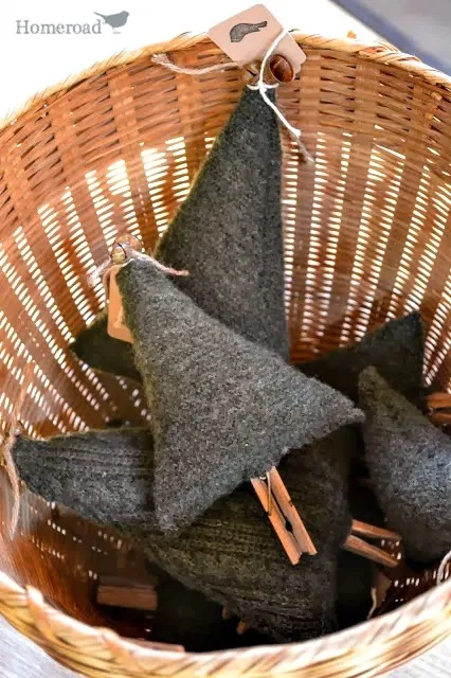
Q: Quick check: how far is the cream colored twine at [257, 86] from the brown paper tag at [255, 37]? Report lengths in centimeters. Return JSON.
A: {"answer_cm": 2.6}
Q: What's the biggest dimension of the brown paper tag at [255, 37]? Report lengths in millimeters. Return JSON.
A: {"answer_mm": 50}
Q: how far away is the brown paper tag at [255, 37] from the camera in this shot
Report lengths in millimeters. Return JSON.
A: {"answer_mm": 568}
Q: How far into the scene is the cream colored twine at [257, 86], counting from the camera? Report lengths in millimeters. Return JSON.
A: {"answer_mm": 580}
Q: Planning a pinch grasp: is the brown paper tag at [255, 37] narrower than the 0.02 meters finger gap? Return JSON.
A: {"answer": false}
